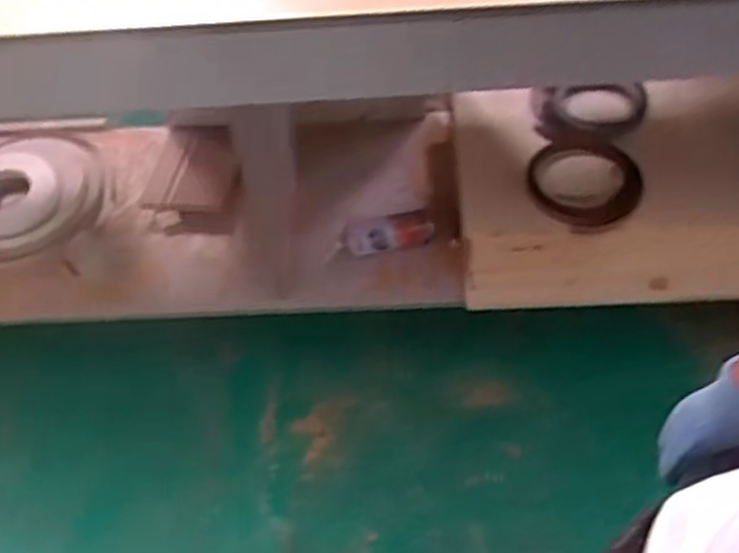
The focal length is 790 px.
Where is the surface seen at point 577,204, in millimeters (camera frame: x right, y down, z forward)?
(380, -132, 1436)

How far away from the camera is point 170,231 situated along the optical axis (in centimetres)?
158.1

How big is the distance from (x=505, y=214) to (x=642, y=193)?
25.4 cm

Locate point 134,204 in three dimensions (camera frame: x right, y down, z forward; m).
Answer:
(-0.482, -0.148, 1.610)

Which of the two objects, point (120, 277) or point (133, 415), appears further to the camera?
point (133, 415)

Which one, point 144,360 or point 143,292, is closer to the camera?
point 143,292

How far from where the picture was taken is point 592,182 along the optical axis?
1.432 meters

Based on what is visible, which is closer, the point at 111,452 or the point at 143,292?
the point at 143,292

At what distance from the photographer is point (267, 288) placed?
4.883 ft

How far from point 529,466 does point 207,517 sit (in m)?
0.650

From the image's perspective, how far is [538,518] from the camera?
1508 millimetres

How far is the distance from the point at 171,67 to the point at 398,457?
91.4 cm

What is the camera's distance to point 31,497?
5.308ft

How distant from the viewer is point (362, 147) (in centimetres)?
175.5

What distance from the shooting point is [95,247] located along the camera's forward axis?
1.551 m

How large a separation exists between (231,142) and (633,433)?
102.8cm

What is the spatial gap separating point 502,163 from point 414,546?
75.7 cm

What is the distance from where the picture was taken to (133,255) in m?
1.542

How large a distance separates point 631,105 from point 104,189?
3.516 feet

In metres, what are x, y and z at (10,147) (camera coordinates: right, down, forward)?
(-0.764, -0.275, 1.670)

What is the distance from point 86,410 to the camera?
1.668 metres
